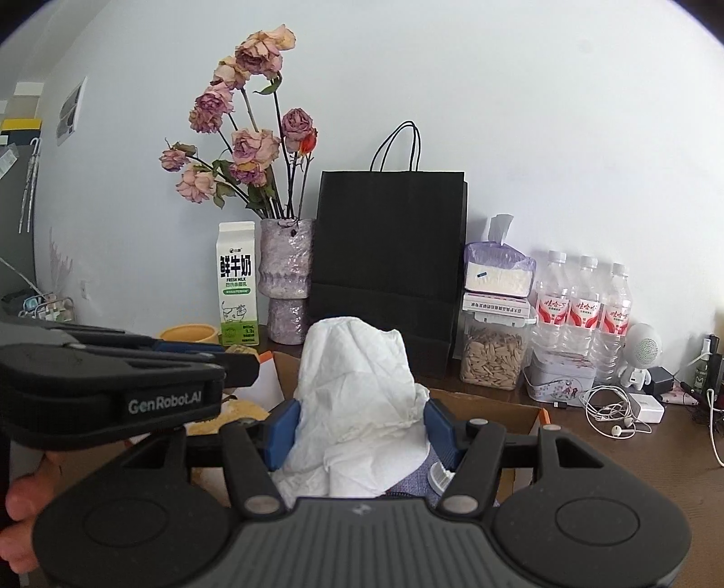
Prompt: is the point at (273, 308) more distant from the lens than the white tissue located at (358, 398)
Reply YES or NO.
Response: YES.

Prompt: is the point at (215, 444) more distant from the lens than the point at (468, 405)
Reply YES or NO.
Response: NO.

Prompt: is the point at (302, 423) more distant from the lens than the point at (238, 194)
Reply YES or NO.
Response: NO.

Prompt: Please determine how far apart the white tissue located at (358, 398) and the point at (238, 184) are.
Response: The white tissue located at (358, 398) and the point at (238, 184) sit about 611 millimeters from each other.

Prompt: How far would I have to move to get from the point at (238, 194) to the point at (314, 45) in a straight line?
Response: The Euclidean distance from the point at (238, 194) to the point at (314, 45) measures 413 millimeters.

